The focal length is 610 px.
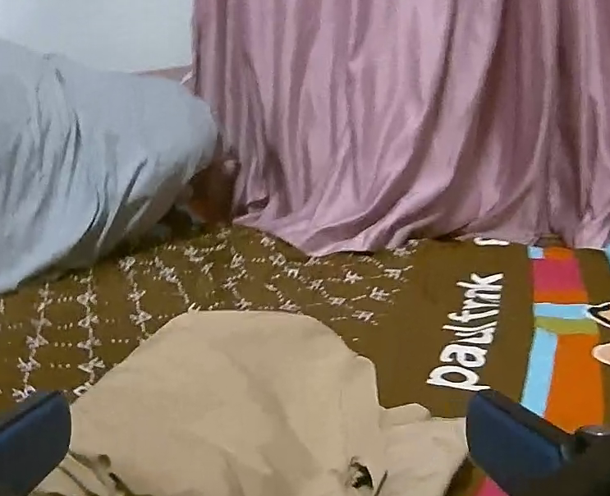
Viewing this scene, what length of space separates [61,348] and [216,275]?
13.33 inches

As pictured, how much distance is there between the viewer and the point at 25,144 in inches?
37.49

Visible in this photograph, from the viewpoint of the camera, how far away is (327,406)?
1.582 feet

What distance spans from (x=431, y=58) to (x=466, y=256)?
42.4cm

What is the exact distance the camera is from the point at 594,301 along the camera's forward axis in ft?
2.817

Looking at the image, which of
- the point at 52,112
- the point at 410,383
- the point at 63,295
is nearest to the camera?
the point at 410,383

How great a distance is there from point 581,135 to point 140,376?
119.1 centimetres

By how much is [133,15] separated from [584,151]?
1272mm

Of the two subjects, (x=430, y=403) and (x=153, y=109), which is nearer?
(x=430, y=403)

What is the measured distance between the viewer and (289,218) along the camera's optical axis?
1311 mm

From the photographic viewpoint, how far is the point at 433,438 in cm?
42.0

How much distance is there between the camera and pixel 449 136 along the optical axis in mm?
1247

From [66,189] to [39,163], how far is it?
0.211 feet

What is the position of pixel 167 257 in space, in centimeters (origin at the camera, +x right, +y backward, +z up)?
(-24.9, -109.8, -1.7)

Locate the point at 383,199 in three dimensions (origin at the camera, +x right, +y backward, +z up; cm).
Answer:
(15.4, -118.8, 9.3)

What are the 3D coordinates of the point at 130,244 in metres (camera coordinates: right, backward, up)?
(-0.338, -1.156, 0.007)

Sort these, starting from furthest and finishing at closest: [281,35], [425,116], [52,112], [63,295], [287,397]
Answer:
1. [281,35]
2. [425,116]
3. [52,112]
4. [63,295]
5. [287,397]

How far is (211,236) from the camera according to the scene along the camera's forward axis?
122.3 centimetres

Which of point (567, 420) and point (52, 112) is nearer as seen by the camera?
point (567, 420)

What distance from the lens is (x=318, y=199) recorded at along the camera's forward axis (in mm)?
1292

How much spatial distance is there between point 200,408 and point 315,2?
115.8 centimetres

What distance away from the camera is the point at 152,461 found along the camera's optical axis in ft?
1.116

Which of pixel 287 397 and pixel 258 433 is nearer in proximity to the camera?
pixel 258 433
